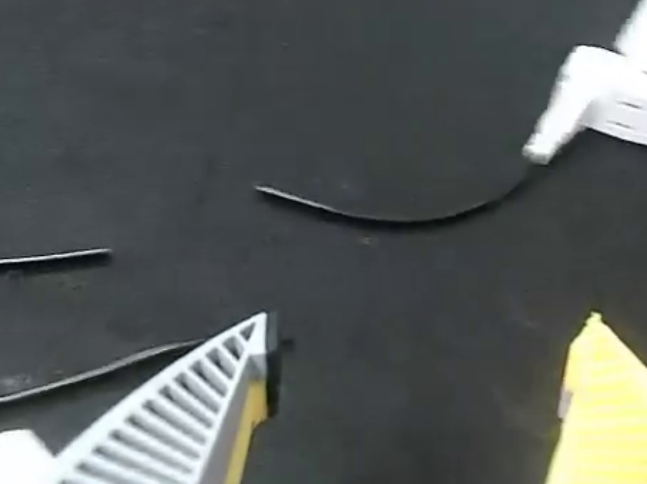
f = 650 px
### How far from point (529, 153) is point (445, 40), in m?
0.083 meters.

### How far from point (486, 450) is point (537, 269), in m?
0.072 meters.

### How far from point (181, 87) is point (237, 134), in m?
0.041 meters.

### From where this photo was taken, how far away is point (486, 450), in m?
0.195 meters.

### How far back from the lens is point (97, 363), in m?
0.207 meters.

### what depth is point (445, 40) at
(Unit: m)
0.318 meters.

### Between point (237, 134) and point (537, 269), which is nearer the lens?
Point (537, 269).

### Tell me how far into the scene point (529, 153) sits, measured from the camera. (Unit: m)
0.268 meters.

